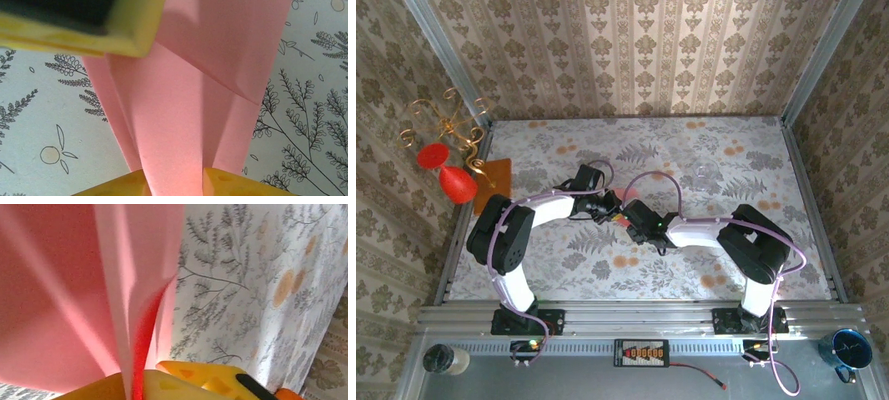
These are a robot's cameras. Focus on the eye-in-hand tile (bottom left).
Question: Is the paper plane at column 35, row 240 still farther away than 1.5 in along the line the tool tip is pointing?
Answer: nope

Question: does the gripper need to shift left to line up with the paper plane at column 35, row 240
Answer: yep

